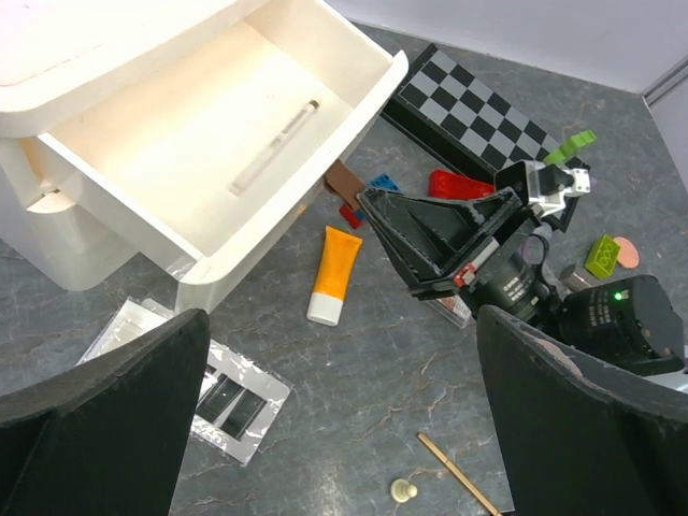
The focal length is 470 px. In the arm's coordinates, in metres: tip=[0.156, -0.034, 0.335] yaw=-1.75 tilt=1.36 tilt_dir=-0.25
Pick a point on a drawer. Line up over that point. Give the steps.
Drawer: at (167, 160)
Going straight down, the gripper lands at: (229, 431)
Error right in the image ≈ -0.080 m
Error up in the image ≈ 0.167 m
Image right, in the arm's axes = (cos(yaw), sin(yaw)) = (cos(-1.75), sin(-1.75)) = (-0.178, -0.984)
Image up, in the arm's axes = (-sin(yaw), cos(yaw)) = (0.984, -0.178)
Move = error right × image right + error up × image up = -0.080 × (-0.178, -0.984) + 0.167 × (0.984, -0.178) = (0.179, 0.049) m
Goal = tip + move = (0.156, -0.034) + (0.179, 0.049) = (0.335, 0.015) m
Length of the move = √(0.179² + 0.049²) = 0.186 m
Lined up before the move (within 0.02 m)? 0.186 ≥ 0.02, so no
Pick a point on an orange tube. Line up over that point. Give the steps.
Orange tube: at (341, 244)
Going straight down, the gripper lands at: (229, 431)
Error right in the image ≈ 0.104 m
Error up in the image ≈ 0.207 m
Image right, in the arm's axes = (cos(yaw), sin(yaw)) = (cos(-1.75), sin(-1.75)) = (-0.178, -0.984)
Image up, in the arm's axes = (-sin(yaw), cos(yaw)) = (0.984, -0.178)
Move = error right × image right + error up × image up = 0.104 × (-0.178, -0.984) + 0.207 × (0.984, -0.178) = (0.185, -0.139) m
Goal = tip + move = (0.156, -0.034) + (0.185, -0.139) = (0.341, -0.173) m
Length of the move = √(0.185² + (-0.139)²) = 0.231 m
Lined up before the move (within 0.02 m)? 0.231 ≥ 0.02, so no
